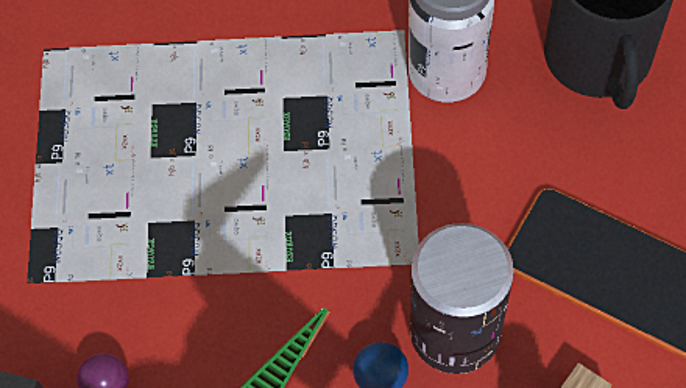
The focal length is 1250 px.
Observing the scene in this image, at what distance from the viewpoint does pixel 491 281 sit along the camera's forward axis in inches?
31.37

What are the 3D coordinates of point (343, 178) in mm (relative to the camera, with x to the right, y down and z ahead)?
(1, -12, 973)

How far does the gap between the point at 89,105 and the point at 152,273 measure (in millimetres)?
160

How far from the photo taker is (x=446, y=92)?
981mm

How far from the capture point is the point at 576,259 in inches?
36.40

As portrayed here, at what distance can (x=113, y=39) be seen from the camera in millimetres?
1041

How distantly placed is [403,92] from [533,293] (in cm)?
19.9

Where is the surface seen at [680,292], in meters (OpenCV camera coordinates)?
(0.247, 0.072, 0.909)

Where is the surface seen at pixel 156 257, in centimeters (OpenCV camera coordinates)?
(-14.1, 4.9, 94.9)

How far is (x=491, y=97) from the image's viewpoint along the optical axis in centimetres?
100.0

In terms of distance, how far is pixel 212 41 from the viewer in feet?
3.398

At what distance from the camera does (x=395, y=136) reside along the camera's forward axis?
3.241ft

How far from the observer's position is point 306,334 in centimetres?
69.6

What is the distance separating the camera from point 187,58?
1029 mm
